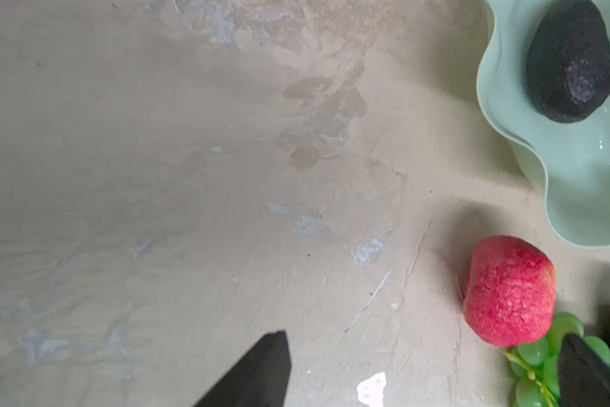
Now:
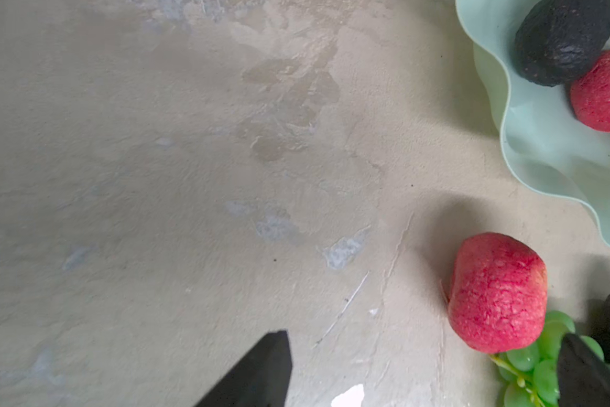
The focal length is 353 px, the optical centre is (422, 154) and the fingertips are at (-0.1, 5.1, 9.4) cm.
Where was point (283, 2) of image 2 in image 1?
[318, 27]
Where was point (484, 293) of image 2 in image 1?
[496, 289]
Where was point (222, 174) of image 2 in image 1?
[265, 178]
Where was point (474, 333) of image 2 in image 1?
[487, 326]
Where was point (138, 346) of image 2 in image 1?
[192, 326]
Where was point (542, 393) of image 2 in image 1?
[551, 386]
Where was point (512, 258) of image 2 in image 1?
[522, 257]
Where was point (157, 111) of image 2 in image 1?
[212, 123]
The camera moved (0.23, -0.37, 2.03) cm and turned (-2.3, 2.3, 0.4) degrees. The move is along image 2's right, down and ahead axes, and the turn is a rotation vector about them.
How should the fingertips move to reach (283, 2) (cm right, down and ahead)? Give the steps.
In image 1: (318, 27)
Lens distortion: small
Corrected for the turn = (318, 27) rotated by (2.3, -2.3, -0.4) degrees = (300, 10)
Shift in x = 300 - 283 = 17 px
Pixels from centre = 300 - 422 = -122 px
Depth = (focal length * move right - pixels from centre * move ahead) / shift = (353 * 0.23 - (-122) * 2.03) / 17 = (81.19 - (-247.66)) / 17 = 328.85 / 17 = 19.3 cm
Right of the camera ≈ -7.6 cm
Down from the camera ≈ -7.8 cm
Offset = (right, down, depth) - fingertips = (-7.6, -7.8, 19.3) - (-0.1, 5.1, 9.4) = (-7.5, -12.9, 9.9) cm
Would closing now pinch that exact spot? no
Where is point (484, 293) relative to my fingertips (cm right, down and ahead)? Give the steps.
In image 1: (496, 289)
Lens distortion: small
Corrected for the turn = (496, 289) rotated by (2.3, -2.3, -0.4) degrees = (481, 272)
Shift in y = 272 - 293 = -21 px
Pixels from centre = 272 - 154 = 118 px
Depth = (focal length * move down - pixels from centre * move ahead) / shift = (353 * (-0.37) - 118 * 2.03) / (-21) = (-130.61 - 239.54) / (-21) = -370.15 / (-21) = 17.6 cm
Right of the camera ≈ 3.1 cm
Down from the camera ≈ 6.6 cm
Offset = (right, down, depth) - fingertips = (3.1, 6.6, 17.6) - (-0.1, 5.1, 9.4) = (3.2, 1.5, 8.2) cm
Would closing now pinch that exact spot? no
